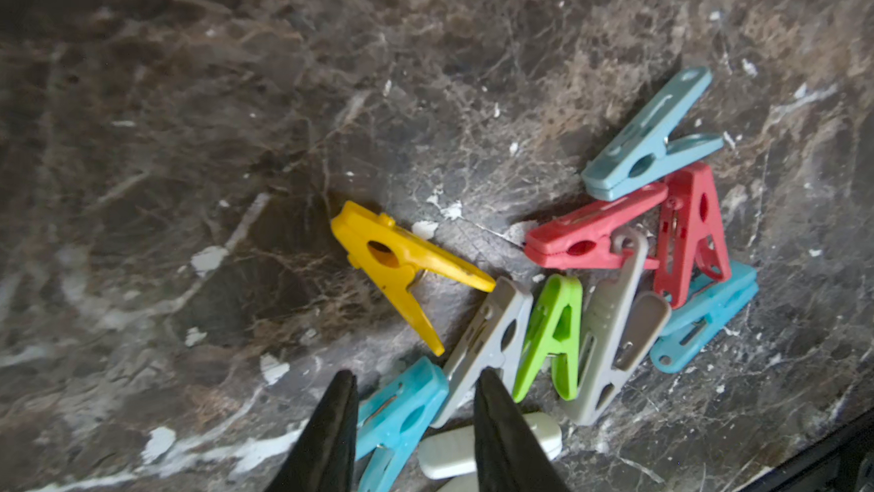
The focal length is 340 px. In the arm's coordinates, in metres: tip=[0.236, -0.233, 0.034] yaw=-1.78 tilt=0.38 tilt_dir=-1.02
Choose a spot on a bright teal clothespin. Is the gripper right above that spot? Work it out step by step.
Bright teal clothespin: at (400, 409)
Spot straight below the gripper: (394, 336)
Gap right in the image ~ 0.000 m
Gap up in the image ~ -0.018 m
Image right, in the arm's axes = (cos(yaw), sin(yaw)) = (cos(-1.78), sin(-1.78)) = (-0.208, -0.978)
Image up, in the arm's axes = (-sin(yaw), cos(yaw)) = (0.978, -0.208)
Move = gap right * image right + gap up * image up = 0.000 * (-0.208, -0.978) + (-0.018) * (0.978, -0.208) = (-0.018, 0.004) m
Goal = tip + move = (0.236, -0.233) + (-0.018, 0.004) = (0.218, -0.229) m
Distance to move = sqrt((-0.018)**2 + 0.004**2) = 0.018 m
Lined up (within 0.02 m)? 0.018 < 0.02, so yes
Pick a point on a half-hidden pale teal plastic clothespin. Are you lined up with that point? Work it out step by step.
Half-hidden pale teal plastic clothespin: at (718, 300)
Spot straight below the gripper: (394, 336)
Gap right in the image ~ 0.139 m
Gap up in the image ~ -0.002 m
Image right, in the arm's axes = (cos(yaw), sin(yaw)) = (cos(-1.78), sin(-1.78)) = (-0.208, -0.978)
Image up, in the arm's axes = (-sin(yaw), cos(yaw)) = (0.978, -0.208)
Move = gap right * image right + gap up * image up = 0.139 * (-0.208, -0.978) + (-0.002) * (0.978, -0.208) = (-0.031, -0.136) m
Goal = tip + move = (0.236, -0.233) + (-0.031, -0.136) = (0.205, -0.369) m
Distance to move = sqrt((-0.031)**2 + (-0.136)**2) = 0.139 m
Lined up (within 0.02 m)? 0.139 >= 0.02, so no
